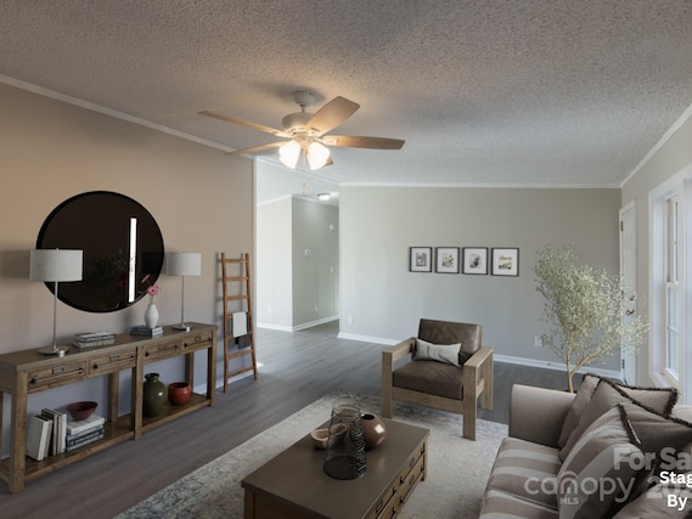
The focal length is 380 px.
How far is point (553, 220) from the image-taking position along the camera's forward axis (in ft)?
17.1

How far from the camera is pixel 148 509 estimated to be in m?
2.25

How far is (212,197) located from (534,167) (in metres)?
3.63

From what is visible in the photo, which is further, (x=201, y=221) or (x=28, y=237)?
(x=201, y=221)

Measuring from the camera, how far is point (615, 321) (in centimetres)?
286

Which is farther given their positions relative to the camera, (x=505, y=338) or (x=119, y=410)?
(x=505, y=338)

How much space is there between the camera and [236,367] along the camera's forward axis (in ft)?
15.0

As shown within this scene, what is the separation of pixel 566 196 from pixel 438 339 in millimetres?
2889

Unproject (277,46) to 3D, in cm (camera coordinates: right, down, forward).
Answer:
(-36, -113, 205)

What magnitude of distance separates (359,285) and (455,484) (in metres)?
4.25

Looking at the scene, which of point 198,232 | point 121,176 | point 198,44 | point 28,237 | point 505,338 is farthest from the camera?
point 505,338

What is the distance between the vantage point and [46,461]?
259cm

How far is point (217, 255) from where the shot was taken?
14.1ft

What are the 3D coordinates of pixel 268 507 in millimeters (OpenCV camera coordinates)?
(-367, 1171, 1820)

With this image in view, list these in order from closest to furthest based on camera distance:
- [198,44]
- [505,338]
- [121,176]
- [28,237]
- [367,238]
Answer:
[198,44], [28,237], [121,176], [505,338], [367,238]

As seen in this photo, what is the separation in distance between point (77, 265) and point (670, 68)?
3.85 metres

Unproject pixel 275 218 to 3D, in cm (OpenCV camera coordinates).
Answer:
(-143, -84, 782)

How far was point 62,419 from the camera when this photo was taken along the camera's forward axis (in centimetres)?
269

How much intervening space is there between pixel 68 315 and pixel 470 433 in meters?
3.34

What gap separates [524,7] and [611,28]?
0.46 metres

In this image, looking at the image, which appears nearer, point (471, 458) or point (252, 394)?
point (471, 458)

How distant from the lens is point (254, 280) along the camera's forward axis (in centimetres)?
487

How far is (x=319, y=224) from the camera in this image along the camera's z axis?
332 inches
